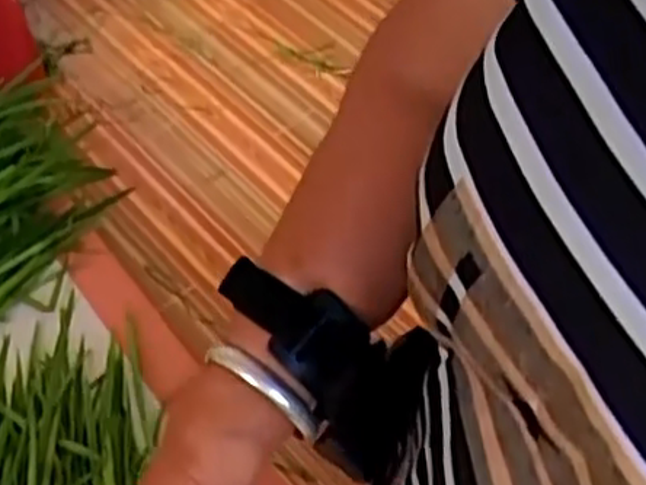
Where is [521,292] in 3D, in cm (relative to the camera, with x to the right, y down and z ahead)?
(5.0, 1.2, 23.7)

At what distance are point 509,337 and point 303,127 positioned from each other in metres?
1.48

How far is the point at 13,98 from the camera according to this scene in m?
0.72

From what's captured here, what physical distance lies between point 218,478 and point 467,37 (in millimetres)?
204

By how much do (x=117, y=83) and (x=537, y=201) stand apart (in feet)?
5.20

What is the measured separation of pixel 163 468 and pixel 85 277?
0.28 metres

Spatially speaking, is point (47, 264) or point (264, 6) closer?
point (47, 264)

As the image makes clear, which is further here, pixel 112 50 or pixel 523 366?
pixel 112 50

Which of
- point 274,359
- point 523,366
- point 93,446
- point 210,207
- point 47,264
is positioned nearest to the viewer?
point 523,366

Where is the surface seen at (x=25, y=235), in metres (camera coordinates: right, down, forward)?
(-0.221, -0.005, 0.649)

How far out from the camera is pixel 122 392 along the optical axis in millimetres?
575

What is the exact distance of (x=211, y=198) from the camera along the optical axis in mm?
1581

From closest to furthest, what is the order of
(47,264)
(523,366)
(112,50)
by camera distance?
(523,366), (47,264), (112,50)

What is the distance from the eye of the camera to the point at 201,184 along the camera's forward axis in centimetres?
158.5

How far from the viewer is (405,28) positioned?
0.38 m

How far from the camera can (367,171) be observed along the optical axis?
39.6 cm

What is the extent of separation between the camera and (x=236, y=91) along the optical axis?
1685 mm

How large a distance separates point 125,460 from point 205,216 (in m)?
1.06

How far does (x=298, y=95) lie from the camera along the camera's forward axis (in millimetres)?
1724

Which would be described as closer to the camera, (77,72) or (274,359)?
(274,359)

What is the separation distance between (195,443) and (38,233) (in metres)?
0.33

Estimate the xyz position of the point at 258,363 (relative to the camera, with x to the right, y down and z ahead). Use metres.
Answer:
(-0.028, 0.050, 0.378)

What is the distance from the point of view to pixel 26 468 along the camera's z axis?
519 millimetres
